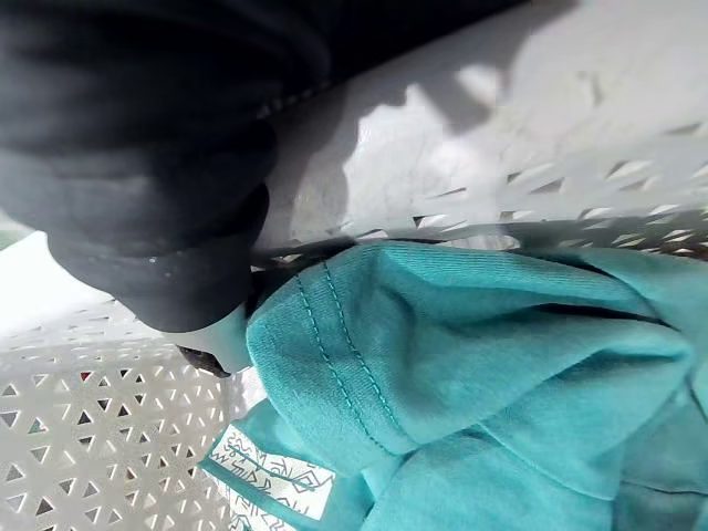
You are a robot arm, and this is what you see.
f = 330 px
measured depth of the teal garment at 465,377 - 8 cm
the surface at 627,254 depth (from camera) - 9 cm
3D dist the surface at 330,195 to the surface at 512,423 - 8 cm
